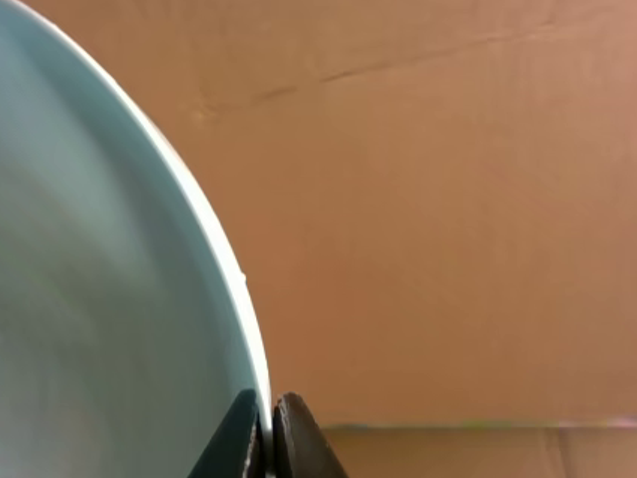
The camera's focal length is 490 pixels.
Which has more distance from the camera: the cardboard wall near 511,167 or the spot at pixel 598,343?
spot at pixel 598,343

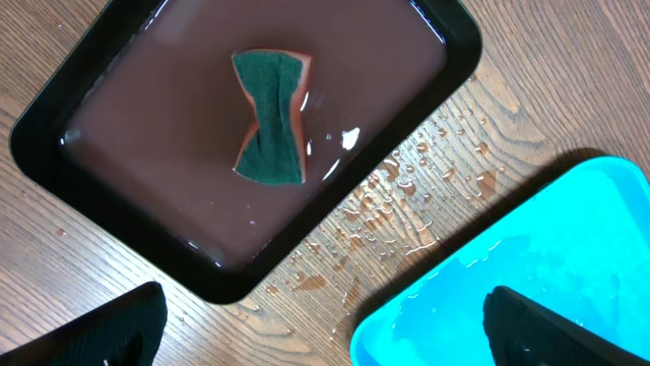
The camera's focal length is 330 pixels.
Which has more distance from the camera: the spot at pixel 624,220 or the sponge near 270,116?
spot at pixel 624,220

